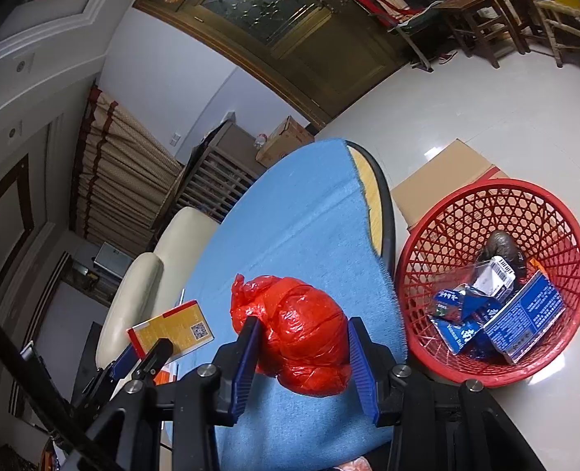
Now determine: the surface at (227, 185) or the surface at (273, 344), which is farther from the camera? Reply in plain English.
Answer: I'd go with the surface at (227, 185).
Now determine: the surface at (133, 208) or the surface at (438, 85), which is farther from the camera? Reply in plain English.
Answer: I'd go with the surface at (133, 208).
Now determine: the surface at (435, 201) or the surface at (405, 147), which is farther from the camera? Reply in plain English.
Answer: I'd go with the surface at (405, 147).
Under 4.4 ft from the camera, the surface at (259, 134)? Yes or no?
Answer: no
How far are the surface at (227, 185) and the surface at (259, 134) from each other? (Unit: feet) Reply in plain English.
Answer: Estimated: 2.5 ft.
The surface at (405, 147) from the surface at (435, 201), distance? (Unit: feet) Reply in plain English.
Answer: My estimate is 3.6 ft.
